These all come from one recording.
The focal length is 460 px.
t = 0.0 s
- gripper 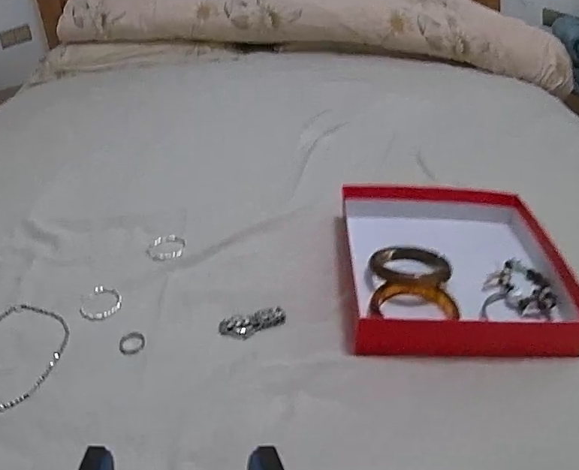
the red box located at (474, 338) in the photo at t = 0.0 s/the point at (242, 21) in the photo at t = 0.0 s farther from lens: point at (242, 21) in the photo at t = 0.0 s
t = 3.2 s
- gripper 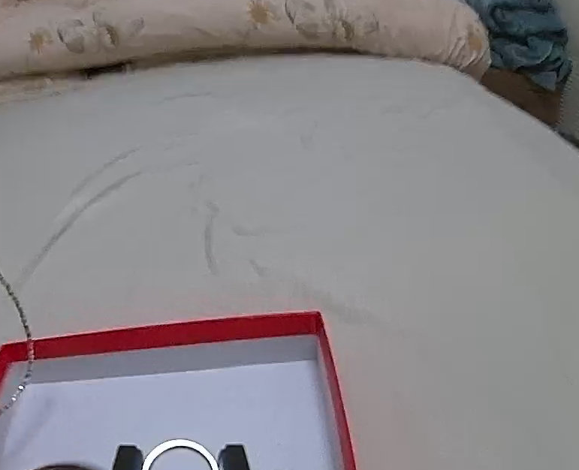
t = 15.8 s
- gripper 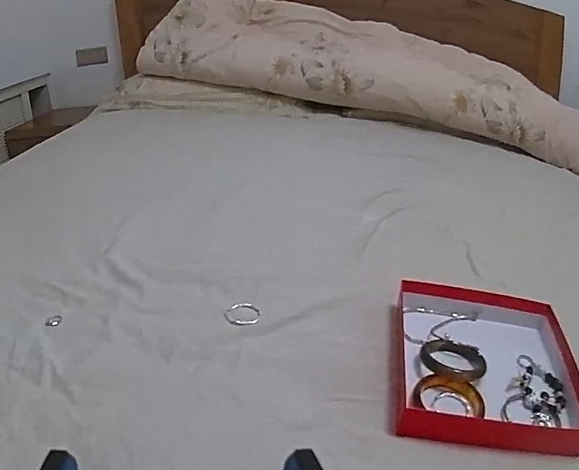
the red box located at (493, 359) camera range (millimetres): 470
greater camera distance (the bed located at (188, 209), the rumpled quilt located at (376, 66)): rumpled quilt
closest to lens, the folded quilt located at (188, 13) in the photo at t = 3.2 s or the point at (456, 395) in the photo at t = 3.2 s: point at (456, 395) in the photo at t = 3.2 s
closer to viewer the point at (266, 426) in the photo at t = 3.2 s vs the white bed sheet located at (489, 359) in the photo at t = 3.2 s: point at (266, 426) in the photo at t = 3.2 s
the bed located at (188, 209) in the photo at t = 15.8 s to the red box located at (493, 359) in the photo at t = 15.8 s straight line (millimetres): 530
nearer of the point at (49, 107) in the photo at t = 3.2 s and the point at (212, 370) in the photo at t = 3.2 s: point at (212, 370) in the photo at t = 3.2 s
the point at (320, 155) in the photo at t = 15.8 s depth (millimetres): 1085
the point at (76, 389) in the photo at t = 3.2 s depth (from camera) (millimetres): 255
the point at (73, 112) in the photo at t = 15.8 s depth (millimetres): 1964
